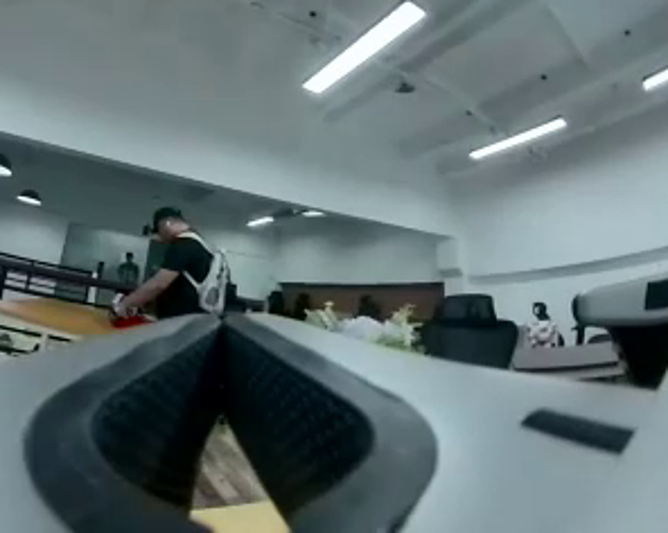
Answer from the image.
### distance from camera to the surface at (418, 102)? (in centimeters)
408.0 cm

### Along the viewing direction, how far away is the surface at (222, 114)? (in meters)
3.334 m

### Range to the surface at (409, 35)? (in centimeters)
297.6 cm

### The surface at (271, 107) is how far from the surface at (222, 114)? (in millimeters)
698 mm

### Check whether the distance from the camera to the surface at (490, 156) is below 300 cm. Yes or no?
no

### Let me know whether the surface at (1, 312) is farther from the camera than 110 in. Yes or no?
no

